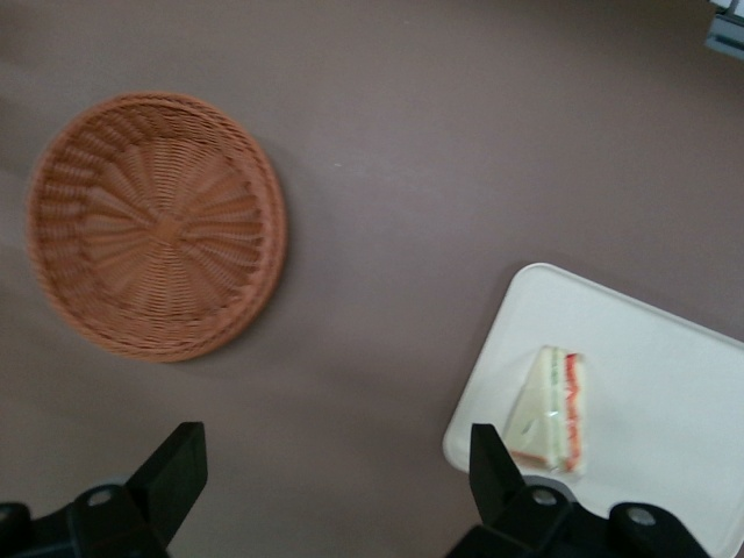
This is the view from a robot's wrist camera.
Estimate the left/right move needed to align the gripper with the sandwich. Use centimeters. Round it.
The TCP must translate sideways to align with the sandwich, by 22 centimeters to the right.

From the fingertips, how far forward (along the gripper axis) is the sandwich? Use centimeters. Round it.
The forward offset of the sandwich from the gripper's fingertips along the approach axis is 33 centimeters.

